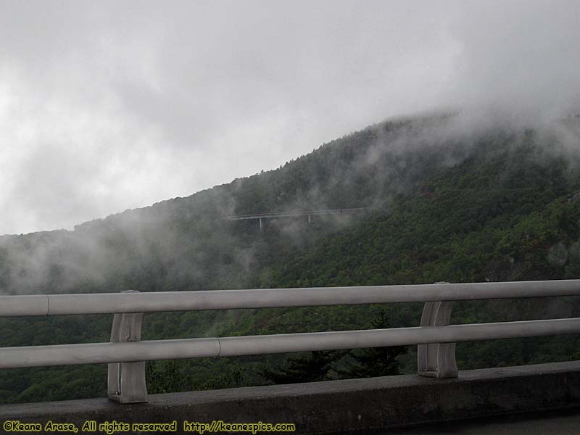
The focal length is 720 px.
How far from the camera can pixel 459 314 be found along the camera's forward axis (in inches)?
1816

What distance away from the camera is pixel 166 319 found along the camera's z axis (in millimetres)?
60719

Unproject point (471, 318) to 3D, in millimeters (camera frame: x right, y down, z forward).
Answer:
(10120, 5636, 40188)

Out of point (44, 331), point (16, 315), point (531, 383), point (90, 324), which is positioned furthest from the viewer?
point (90, 324)

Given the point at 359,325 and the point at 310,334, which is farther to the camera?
the point at 359,325

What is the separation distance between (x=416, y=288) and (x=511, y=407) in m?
1.12

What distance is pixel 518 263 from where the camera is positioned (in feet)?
233

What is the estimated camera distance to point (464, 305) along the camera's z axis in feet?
157

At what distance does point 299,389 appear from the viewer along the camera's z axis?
4328 mm

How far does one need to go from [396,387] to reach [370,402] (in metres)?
0.20

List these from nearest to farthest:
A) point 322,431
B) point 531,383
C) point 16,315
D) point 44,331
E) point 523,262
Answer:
point 16,315, point 322,431, point 531,383, point 44,331, point 523,262

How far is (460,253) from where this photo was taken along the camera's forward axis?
78.8 metres

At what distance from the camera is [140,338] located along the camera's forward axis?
150 inches

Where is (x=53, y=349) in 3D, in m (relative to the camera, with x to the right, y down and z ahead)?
(-1.15, 0.65, 3.52)

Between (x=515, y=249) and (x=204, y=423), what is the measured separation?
239ft

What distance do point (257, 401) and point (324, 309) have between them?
163ft

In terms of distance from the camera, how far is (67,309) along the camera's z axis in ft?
11.6

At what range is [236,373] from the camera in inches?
941

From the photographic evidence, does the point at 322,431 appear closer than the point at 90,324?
Yes

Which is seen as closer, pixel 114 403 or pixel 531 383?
pixel 114 403

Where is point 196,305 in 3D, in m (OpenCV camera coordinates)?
(-0.49, 0.46, 3.79)

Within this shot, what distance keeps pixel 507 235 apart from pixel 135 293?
77.4 meters

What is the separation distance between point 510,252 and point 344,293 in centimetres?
7178
